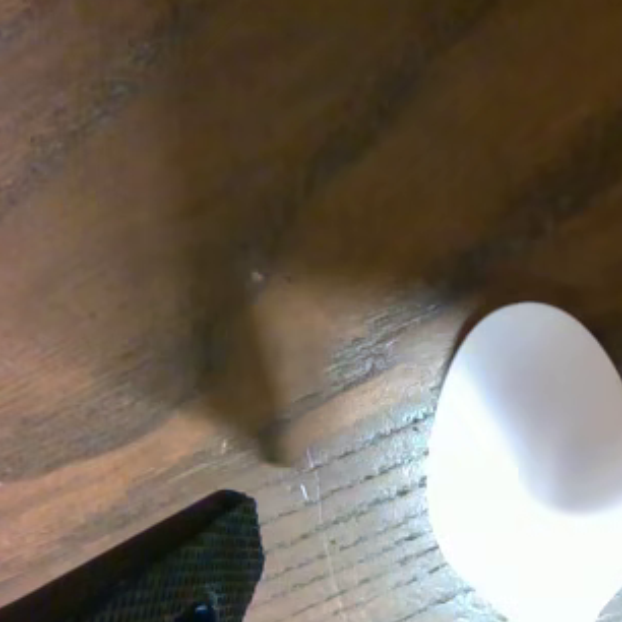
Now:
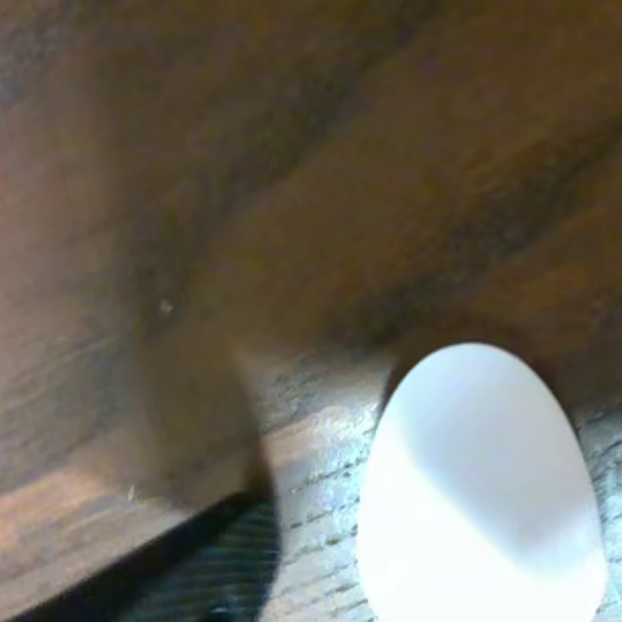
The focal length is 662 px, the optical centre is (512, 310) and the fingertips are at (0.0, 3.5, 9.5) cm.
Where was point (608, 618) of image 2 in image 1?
out of view
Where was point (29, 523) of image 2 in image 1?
[135, 476]
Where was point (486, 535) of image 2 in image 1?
[541, 487]
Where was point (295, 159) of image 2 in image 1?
[370, 140]
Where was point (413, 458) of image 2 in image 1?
[477, 414]
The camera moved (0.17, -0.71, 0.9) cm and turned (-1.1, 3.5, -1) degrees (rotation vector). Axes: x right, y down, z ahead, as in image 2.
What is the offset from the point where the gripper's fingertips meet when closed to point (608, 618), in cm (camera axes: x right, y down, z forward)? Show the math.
Match in image 1: out of view, so can't triangulate
Estimated depth: about 10.2 cm
Right of the camera = (x - centre x) * depth / focal length = (608 - 512) * 10.2 / 662 = 1.5 cm
Down from the camera = (y - centre y) * depth / focal length = (618 - 310) * 10.2 / 662 = 4.7 cm
From the fingertips = (right, down, depth) - fingertips = (1.5, 4.7, 10.2) - (0.0, 3.5, 9.5) = (1.5, 1.2, 0.7) cm
Would the fingertips close on that exact spot? maybe
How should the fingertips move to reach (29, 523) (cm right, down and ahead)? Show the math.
Match in image 1: (135, 476)
Lens distortion: small
Without the rotation = (135, 476) rotated by (1.1, -3.5, 1) degrees = (78, 461)
Disparity in y = 461 - 523 = -62 px
Pixels from centre = 461 - 310 = 151 px
Depth = (focal length * move down - pixels from centre * move ahead) / disparity = (662 * (-0.71) - 151 * 0.9) / (-62) = (-470.02 - 135.9) / (-62) = -605.92 / (-62) = 9.8 cm
Right of the camera = (x - centre x) * depth / focal length = (29 - 512) * 9.8 / 662 = -7.2 cm
Down from the camera = (y - centre y) * depth / focal length = (523 - 310) * 9.8 / 662 = 3.2 cm
From the fingertips = (right, down, depth) - fingertips = (-7.2, 3.2, 9.8) - (0.0, 3.5, 9.5) = (-7.2, -0.3, 0.3) cm
Would the fingertips close on that exact spot? no
